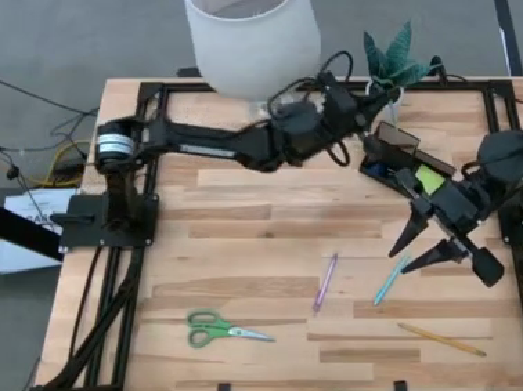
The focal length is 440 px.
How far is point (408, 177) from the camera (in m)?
0.594
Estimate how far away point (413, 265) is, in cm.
56.9
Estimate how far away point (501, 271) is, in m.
0.520
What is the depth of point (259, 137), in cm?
77.5
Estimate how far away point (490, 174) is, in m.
0.521
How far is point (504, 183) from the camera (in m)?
0.520
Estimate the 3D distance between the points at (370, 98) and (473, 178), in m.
0.289
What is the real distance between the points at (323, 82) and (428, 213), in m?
0.338
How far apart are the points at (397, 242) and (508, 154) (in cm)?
18.5
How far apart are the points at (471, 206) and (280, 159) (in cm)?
35.3
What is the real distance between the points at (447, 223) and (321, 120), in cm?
30.4
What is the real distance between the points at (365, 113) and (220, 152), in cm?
26.0
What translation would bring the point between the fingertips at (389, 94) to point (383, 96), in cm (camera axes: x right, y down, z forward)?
-1.2, 0.4, -0.9
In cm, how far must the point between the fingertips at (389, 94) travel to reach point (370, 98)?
4.1
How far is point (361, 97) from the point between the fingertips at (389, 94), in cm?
5.5
